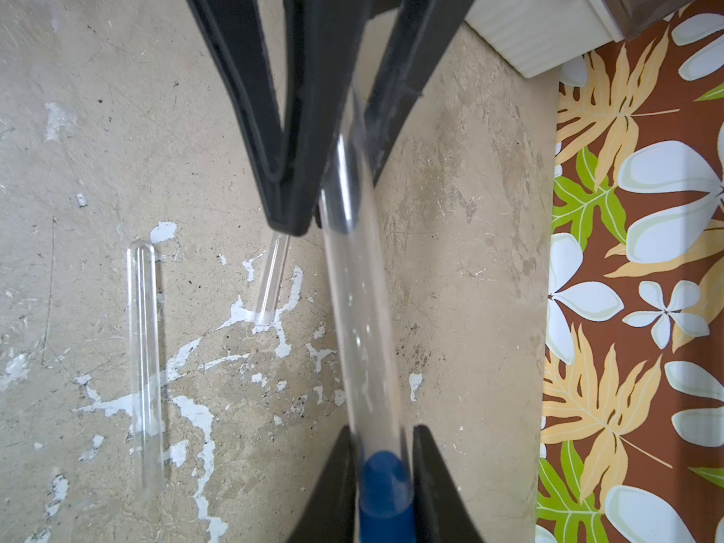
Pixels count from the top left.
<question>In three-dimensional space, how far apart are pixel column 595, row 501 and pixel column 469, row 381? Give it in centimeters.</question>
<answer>Approximately 32.0 centimeters</answer>
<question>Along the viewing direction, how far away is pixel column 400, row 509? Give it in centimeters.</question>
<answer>Approximately 7.5 centimeters</answer>
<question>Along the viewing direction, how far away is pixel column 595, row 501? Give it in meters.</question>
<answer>Approximately 0.467 meters</answer>
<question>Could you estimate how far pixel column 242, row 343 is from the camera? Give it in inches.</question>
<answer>Approximately 9.5 inches</answer>
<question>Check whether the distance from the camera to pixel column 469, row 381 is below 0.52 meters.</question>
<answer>Yes</answer>
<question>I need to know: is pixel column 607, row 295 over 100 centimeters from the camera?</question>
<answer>No</answer>
